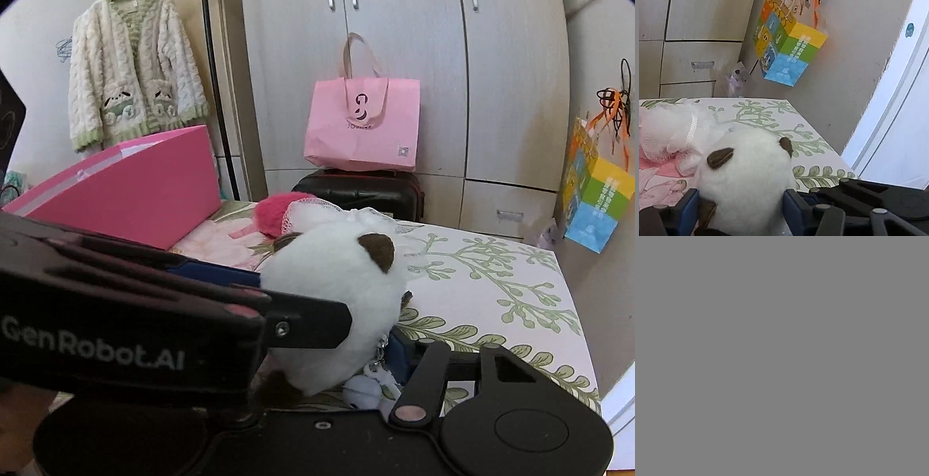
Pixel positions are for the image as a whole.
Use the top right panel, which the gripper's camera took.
Q1. Does the camera see the spot at (870, 44) at a greater distance than the round white plush toy at (746, 176)?
A1. yes

Q2. Which is closest to the camera between the spot at (760, 82) and the colourful hanging bag at (787, 43)?
A2. the colourful hanging bag at (787, 43)

Q3. Please report the distance between the lens and the spot at (690, 22). (Unit: centimeters)
A3. 89.7 centimeters

